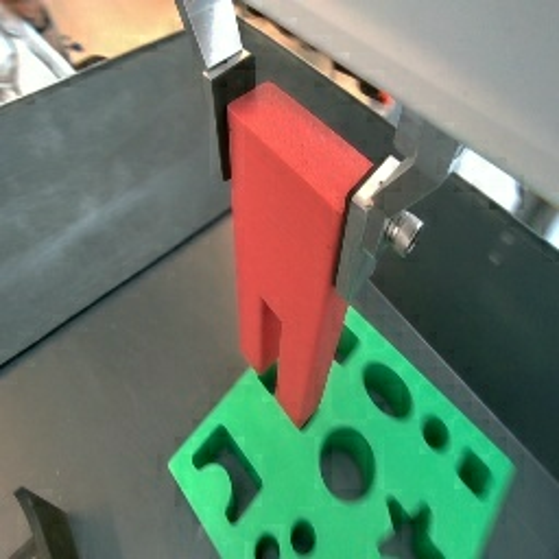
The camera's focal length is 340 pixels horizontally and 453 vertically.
In the depth comparison of the spot at pixel (119,84) and the spot at pixel (322,335), the closer one is the spot at pixel (322,335).
Relative to the camera, the spot at pixel (199,119) is deeper than the spot at pixel (470,435) by 19.5 centimetres.
As the crow flies, the spot at pixel (322,335) to the spot at pixel (119,84) is 45.4 centimetres.
In camera coordinates, the spot at pixel (110,518) has a depth of 33.8 centimetres.
